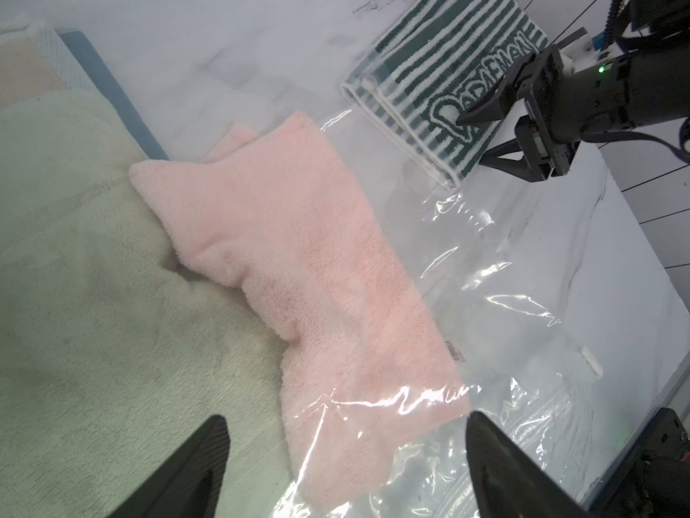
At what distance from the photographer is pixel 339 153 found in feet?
1.028

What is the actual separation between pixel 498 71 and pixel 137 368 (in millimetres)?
539

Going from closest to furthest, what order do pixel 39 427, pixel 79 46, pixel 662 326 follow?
pixel 39 427 → pixel 79 46 → pixel 662 326

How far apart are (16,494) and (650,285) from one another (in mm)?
721

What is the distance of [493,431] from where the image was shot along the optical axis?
8.3 cm

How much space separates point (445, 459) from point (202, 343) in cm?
24.8

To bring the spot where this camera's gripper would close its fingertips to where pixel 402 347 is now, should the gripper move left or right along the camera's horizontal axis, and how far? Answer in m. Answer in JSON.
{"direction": "right", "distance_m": 0.054}

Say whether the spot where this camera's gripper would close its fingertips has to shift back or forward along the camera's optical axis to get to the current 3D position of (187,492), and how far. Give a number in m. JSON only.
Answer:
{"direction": "back", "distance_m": 0.026}

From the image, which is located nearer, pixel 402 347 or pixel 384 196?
pixel 402 347

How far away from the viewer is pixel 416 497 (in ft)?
0.867

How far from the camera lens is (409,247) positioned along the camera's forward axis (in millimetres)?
319

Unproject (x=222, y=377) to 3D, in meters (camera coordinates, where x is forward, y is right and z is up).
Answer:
(0.193, -0.083, -0.076)

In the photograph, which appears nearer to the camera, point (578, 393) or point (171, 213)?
point (171, 213)

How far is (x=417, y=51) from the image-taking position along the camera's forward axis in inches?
15.21

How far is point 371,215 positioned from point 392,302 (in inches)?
3.28

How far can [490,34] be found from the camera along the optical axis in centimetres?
44.4

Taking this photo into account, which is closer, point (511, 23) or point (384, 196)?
point (384, 196)

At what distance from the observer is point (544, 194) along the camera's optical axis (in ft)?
1.386

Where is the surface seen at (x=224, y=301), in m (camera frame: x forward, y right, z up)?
(0.201, -0.085, -0.028)

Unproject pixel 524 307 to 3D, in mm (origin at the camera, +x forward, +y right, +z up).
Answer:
(362, 217, -56)

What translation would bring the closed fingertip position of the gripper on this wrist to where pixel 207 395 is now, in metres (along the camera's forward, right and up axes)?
(0.094, -0.088, -0.034)

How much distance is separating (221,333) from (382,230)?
185 mm

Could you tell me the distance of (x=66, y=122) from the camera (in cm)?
19.3

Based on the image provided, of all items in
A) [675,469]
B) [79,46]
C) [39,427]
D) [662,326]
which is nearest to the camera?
[39,427]

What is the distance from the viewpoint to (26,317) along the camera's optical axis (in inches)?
6.33

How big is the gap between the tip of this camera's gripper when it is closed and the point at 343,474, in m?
0.162

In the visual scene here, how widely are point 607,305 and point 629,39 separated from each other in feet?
1.043
